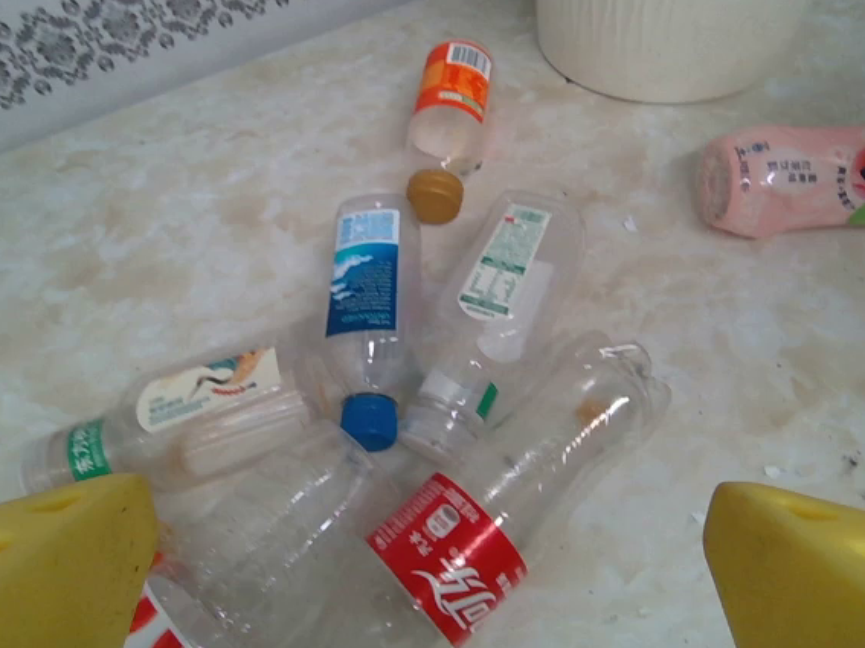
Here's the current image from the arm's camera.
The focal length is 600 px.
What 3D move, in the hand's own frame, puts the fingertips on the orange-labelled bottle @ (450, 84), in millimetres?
right 16 mm, up 14 mm, forward 398 mm
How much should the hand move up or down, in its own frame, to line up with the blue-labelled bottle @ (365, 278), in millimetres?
down 74 mm
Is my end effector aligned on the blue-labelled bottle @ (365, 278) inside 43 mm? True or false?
false
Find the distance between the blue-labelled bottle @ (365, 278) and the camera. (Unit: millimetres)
347 mm
